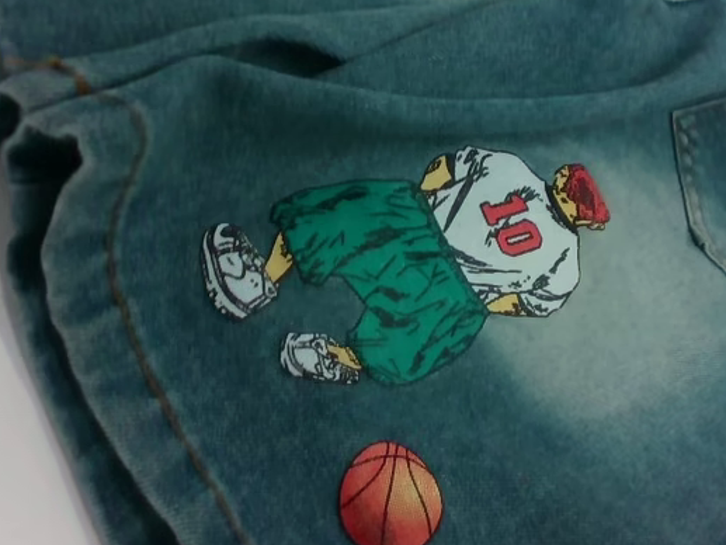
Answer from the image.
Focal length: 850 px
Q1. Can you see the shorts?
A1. yes

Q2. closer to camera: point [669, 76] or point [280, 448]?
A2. point [280, 448]

